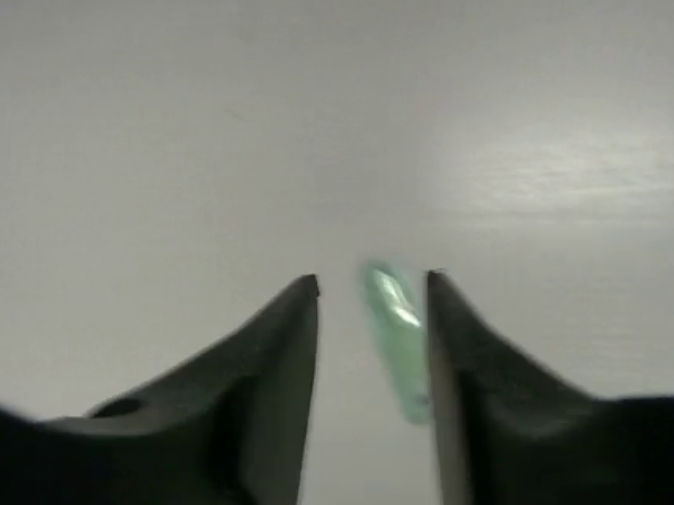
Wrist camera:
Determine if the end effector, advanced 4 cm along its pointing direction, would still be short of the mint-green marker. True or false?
True

